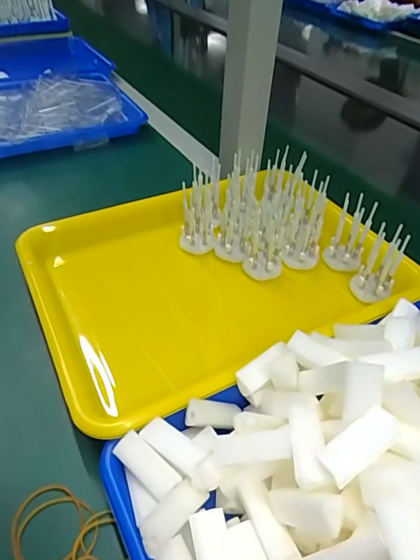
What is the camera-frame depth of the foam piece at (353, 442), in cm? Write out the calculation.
Edge pixels: (328, 471), (393, 416)
Physical span across the view: about 4.6 cm
Apparent span = sqrt((393 - 328)^2 + (471 - 416)^2) = 85 px
Focal length: about 430 px
Depth = focal length * physical span / apparent span = 430 * 4.6 / 85 = 23.3 cm
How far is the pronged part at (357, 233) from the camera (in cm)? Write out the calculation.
Edge pixels: (361, 193), (338, 271)
Physical span across the view: about 8.2 cm
Apparent span = sqrt((361 - 338)^2 + (271 - 193)^2) = 81 px
Depth = focal length * physical span / apparent span = 430 * 8.2 / 81 = 43.5 cm
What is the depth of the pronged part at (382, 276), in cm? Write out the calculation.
Edge pixels: (402, 225), (358, 300)
Physical span across the view: about 7.9 cm
Apparent span = sqrt((402 - 358)^2 + (300 - 225)^2) = 87 px
Depth = focal length * physical span / apparent span = 430 * 7.9 / 87 = 39.0 cm
